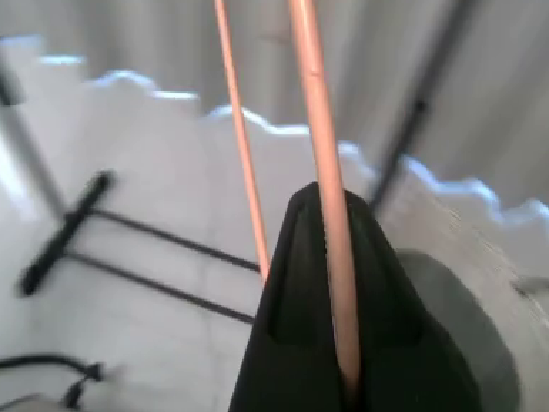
Check: the spot at pixel [167, 264] nearer than 2 feet to camera?
(A) Yes
(B) No
B
which one closer to camera, the spot at pixel [154, 248] or the spot at pixel [91, 409]?
(A) the spot at pixel [154, 248]
(B) the spot at pixel [91, 409]
B
Say which is nearer to the lens: the spot at pixel [253, 292] or the spot at pixel [106, 411].
(A) the spot at pixel [253, 292]
(B) the spot at pixel [106, 411]
B
